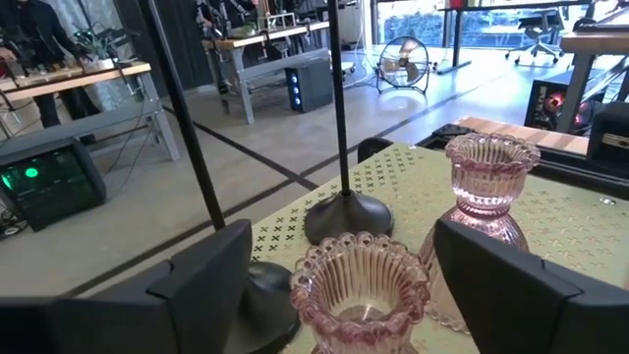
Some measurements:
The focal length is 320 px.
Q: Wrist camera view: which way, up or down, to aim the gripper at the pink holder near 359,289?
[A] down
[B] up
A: A
